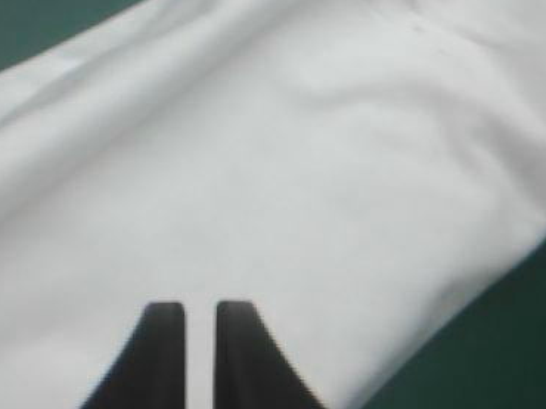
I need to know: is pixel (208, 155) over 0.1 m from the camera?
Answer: yes
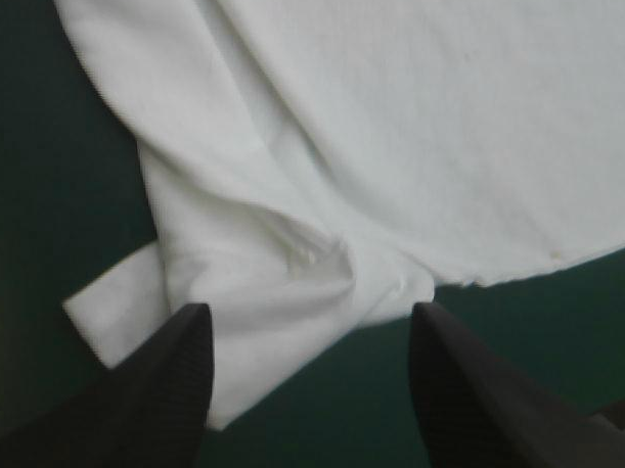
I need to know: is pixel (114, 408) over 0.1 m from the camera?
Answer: no
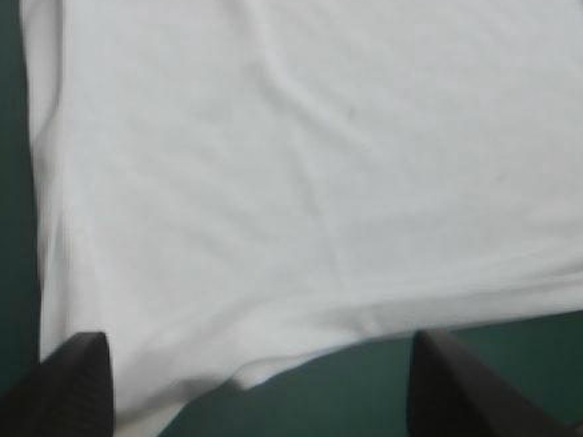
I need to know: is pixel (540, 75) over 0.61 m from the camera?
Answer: no
